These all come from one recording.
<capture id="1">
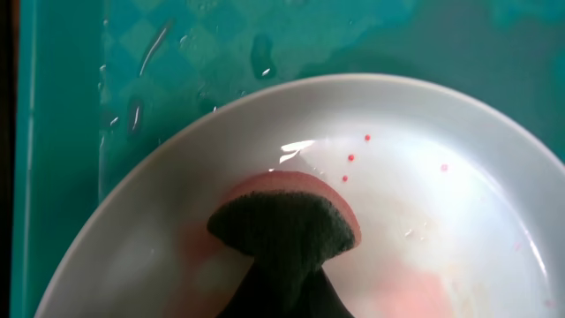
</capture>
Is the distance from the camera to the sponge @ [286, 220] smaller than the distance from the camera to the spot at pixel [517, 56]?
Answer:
Yes.
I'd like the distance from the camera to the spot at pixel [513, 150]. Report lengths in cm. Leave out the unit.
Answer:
9.8
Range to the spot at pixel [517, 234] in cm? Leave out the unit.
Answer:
10.4
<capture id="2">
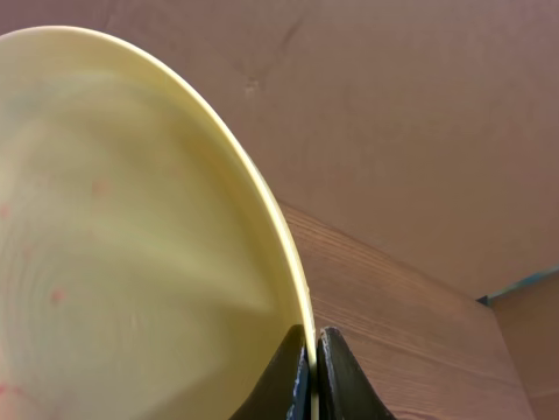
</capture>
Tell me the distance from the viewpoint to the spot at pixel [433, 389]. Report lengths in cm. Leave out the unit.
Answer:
49.4
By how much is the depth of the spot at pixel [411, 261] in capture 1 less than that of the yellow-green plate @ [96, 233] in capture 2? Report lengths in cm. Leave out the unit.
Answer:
3.4
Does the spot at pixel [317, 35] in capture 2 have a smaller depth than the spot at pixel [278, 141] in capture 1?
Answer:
No.
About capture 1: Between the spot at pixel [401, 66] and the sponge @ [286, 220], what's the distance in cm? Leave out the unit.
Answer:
7.0
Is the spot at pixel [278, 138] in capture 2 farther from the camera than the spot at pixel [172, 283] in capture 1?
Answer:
Yes.
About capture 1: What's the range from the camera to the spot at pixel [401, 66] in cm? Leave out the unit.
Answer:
10.2
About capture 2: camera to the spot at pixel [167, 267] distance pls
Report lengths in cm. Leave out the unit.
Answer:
11.8
